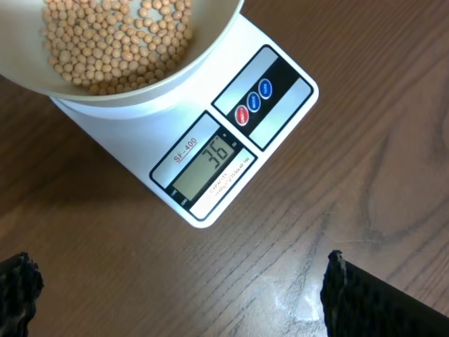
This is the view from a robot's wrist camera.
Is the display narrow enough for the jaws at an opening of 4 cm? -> yes
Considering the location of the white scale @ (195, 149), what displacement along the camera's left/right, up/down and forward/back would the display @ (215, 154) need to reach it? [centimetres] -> left by 1.6 cm, then up by 0.4 cm, then back by 0.2 cm
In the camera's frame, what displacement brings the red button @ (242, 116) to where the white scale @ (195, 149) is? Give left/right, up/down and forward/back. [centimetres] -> left by 3.8 cm, then down by 2.6 cm, then back by 0.5 cm
